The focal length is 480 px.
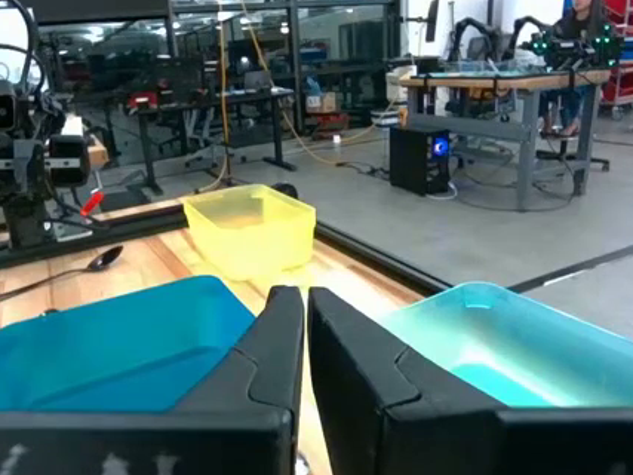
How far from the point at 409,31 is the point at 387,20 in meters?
0.51

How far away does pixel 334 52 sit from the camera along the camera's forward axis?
5.15 meters

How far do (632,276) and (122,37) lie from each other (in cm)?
382.8

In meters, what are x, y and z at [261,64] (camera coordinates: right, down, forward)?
(-0.541, -1.678, 4.632)

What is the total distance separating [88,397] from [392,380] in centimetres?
37.7

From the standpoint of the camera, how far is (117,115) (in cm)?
417.1

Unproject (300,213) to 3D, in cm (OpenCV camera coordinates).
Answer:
(-2.3, -3.2, 63.2)

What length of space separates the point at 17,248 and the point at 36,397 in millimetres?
357

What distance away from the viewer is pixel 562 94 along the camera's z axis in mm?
3301

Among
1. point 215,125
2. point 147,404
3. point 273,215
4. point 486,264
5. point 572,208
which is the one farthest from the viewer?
point 215,125

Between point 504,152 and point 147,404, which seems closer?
point 147,404

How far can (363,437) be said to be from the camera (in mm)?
69

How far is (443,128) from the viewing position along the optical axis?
3.62 m

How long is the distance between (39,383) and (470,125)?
11.328 ft

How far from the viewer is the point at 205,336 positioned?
0.42 meters

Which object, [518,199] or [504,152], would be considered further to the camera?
[504,152]

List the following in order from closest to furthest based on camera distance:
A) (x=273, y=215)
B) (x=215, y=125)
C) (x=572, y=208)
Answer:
(x=273, y=215) → (x=572, y=208) → (x=215, y=125)

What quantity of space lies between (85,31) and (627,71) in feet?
17.29

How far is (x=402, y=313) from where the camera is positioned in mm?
354

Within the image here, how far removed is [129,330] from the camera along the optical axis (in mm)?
406

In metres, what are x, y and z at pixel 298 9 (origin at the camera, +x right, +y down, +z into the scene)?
(-0.189, -2.306, 4.854)

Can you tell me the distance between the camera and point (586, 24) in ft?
11.26

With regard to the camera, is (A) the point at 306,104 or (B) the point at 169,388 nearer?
(B) the point at 169,388
